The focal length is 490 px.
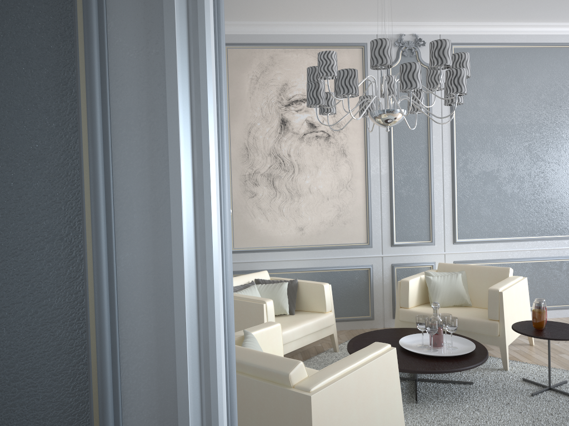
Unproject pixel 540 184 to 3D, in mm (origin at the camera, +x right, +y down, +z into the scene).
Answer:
(2393, -187, 4607)

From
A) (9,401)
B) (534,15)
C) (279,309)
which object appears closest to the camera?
(9,401)

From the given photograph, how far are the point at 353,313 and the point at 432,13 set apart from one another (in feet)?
8.84

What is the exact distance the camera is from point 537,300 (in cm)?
307

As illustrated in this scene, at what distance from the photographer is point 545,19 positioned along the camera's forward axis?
440 cm

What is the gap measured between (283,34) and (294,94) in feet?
1.75

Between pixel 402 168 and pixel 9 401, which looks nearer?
pixel 9 401

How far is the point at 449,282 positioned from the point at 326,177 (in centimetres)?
136

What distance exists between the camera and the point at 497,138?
179 inches

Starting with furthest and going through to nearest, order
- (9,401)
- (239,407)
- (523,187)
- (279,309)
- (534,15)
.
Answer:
(523,187) > (534,15) > (279,309) > (239,407) > (9,401)

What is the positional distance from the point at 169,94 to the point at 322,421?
1485 millimetres

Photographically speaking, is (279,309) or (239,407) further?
(279,309)

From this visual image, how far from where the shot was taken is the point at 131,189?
27.6 inches

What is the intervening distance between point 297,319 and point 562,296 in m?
2.75

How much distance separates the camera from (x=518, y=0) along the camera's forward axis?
3942mm

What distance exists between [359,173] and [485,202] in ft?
4.02

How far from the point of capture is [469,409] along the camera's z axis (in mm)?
2779

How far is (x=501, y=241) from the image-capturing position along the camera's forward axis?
4573 millimetres

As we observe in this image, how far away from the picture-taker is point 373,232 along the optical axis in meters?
4.46

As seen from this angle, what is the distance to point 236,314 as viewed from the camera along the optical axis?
11.1ft

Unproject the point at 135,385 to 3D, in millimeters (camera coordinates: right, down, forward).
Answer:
(-214, 261, 708)

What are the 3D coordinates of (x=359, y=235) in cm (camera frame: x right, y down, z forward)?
(68, 28, 445)

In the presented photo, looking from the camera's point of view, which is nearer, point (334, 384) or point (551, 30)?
point (334, 384)
